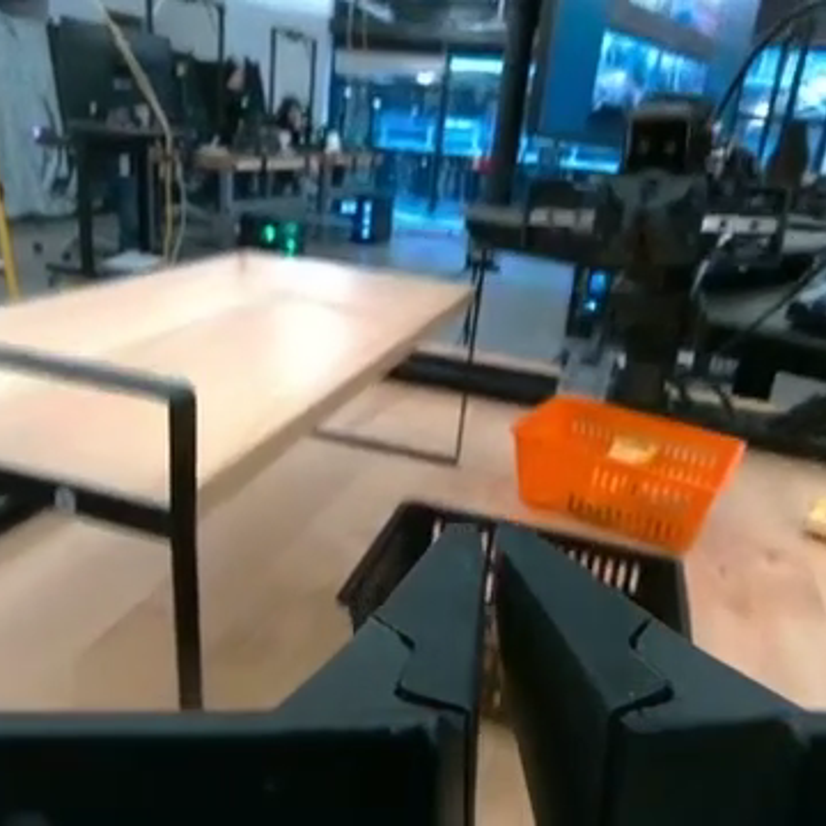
the orange bin distance from lens: 52.2 cm
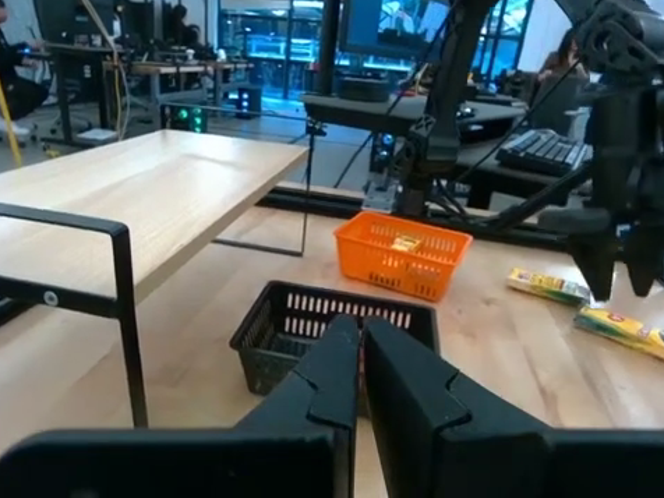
the yellow crayon packet at (656,342) distance from lens: 46.1 cm
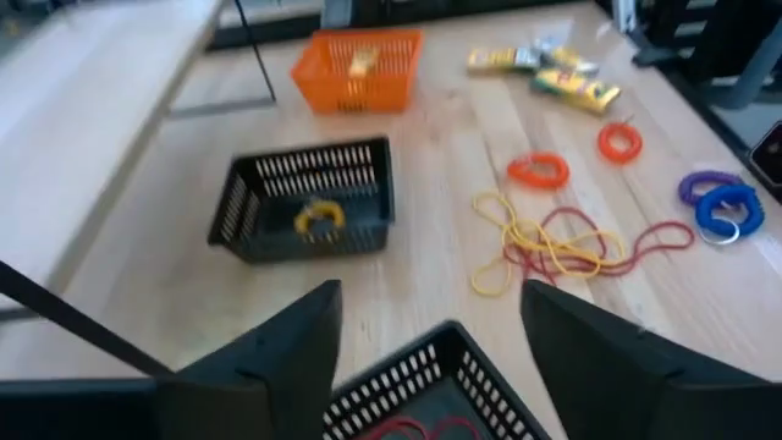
the orange bin distance from lens: 49.5 cm
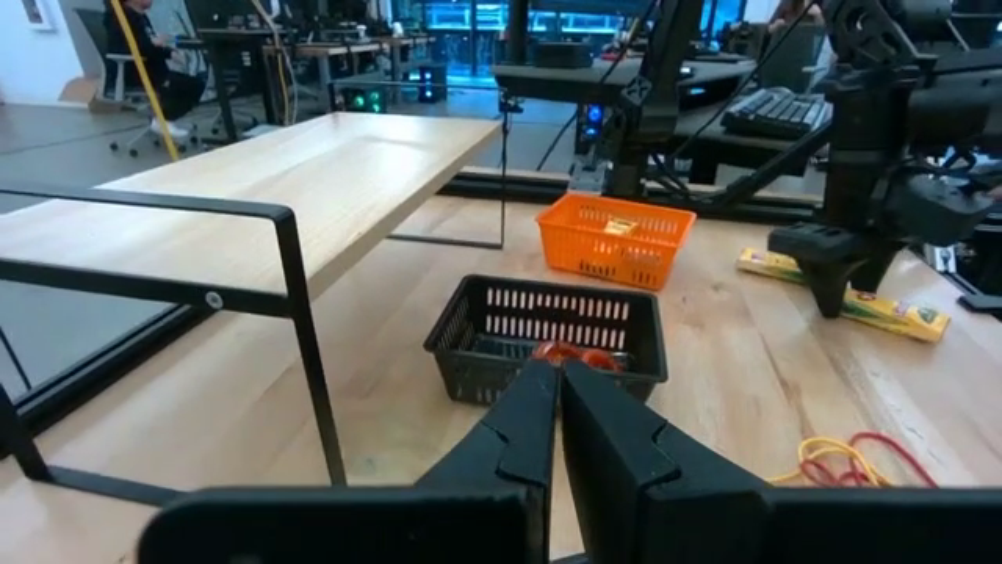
the orange bin distance from lens: 52.2 cm
